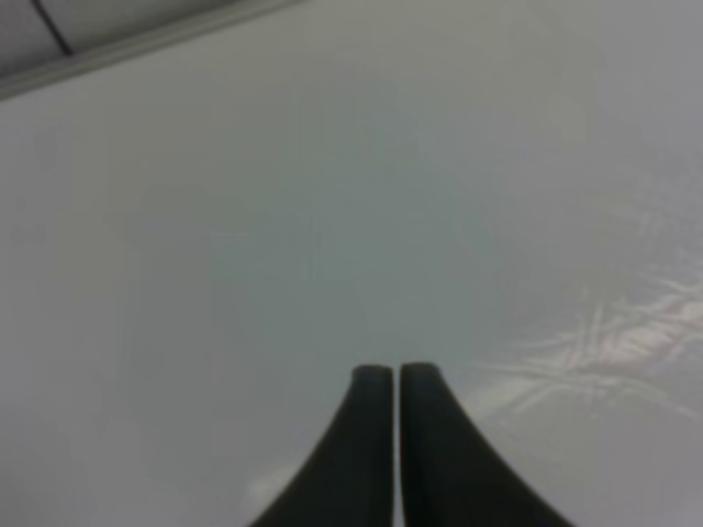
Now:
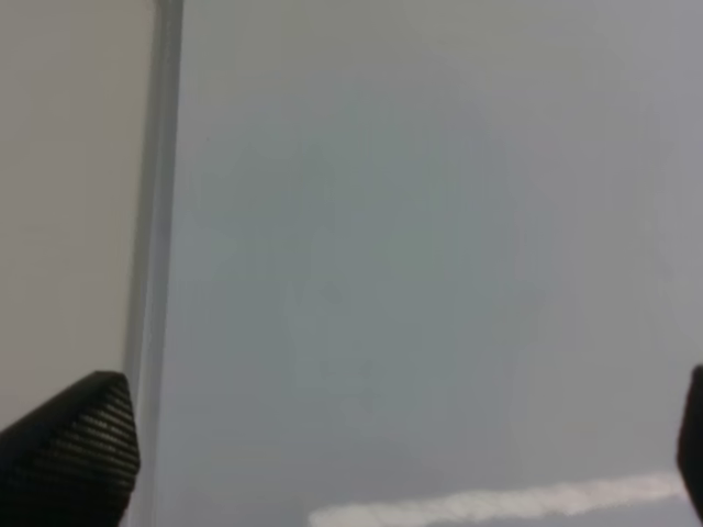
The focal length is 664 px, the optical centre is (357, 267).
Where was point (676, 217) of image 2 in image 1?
[526, 403]
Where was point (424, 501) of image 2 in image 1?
out of view
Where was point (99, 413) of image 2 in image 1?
on the gripper
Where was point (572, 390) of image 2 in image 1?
out of view
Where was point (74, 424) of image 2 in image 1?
on the gripper
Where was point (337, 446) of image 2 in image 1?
out of view
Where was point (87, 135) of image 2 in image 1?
out of view
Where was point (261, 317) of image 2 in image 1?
out of view
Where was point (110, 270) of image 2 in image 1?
out of view
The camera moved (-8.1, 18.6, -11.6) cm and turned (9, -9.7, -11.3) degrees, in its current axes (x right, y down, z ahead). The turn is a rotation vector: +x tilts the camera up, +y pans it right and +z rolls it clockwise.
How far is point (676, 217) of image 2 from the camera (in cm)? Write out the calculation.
In image 1: (526, 403)
Lens distortion: small
With the camera's turn undone = (526, 403) rotated by (-9, 9.7, 11.3) degrees = (619, 574)
Parallax in y = 574 - 217 = 357 px
Pixels from centre = 574 - 267 = 307 px
Depth = (focal length * move down - pixels from centre * move ahead) / parallax = (664 * 18.6 - 307 * (-11.6)) / 357 = (12350.4 - (-3561.2)) / 357 = 15911.6 / 357 = 44.6 cm
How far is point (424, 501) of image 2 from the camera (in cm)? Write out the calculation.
In image 1: out of view, so can't triangulate
Depth ≈ 37.0 cm
